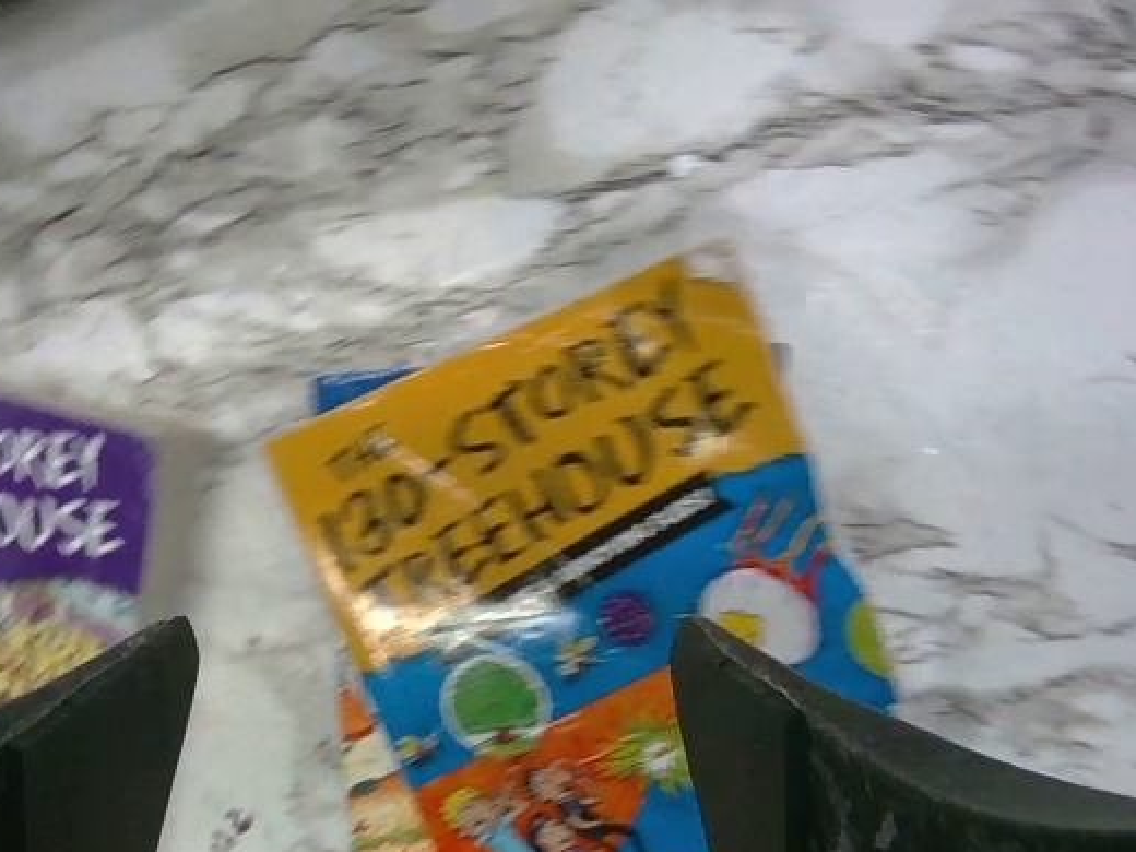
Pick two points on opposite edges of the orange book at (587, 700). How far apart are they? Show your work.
Real size ≈ 12.6 cm
Edge pixels: (406, 776), (857, 588)
Size in the image = √((857 - 406)² + (776 - 588)²) = 489 px
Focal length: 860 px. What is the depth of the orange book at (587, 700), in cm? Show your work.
Depth = focal length · real size / size in the image = 860 · 12.6 / 489 = 22.2 cm
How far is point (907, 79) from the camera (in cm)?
22.6
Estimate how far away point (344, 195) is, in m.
0.261
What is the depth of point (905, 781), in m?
0.078
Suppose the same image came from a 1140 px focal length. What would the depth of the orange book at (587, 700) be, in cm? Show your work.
Depth = focal length · real size / size in the image = 1140 · 12.6 / 489 = 29.4 cm
